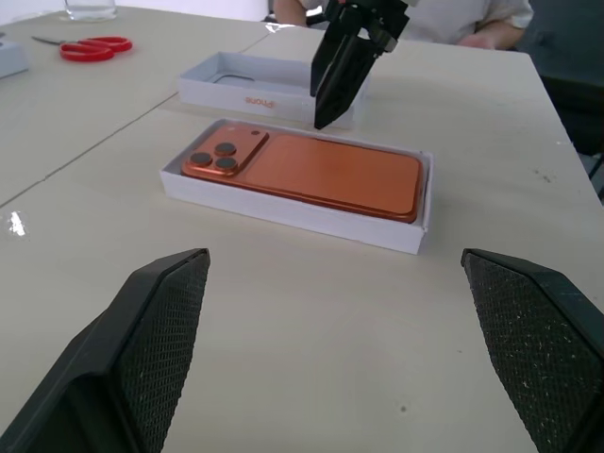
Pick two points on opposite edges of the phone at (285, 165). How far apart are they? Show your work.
Actual span ≈ 15.8 cm
Edge pixels: (194, 148), (421, 191)
Span in pixels = sqrt((421 - 194)^2 + (191 - 148)^2) = 231 px
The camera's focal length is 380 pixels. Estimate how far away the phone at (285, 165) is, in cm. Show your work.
Depth = focal length * actual span / span in pixels = 380 * 15.8 / 231 = 26.0 cm
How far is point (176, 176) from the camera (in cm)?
24.1
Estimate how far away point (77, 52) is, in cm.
49.4
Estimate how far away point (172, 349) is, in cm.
7.5
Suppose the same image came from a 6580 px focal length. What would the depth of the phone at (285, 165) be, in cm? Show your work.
Depth = focal length * actual span / span in pixels = 6580 * 15.8 / 231 = 450.1 cm
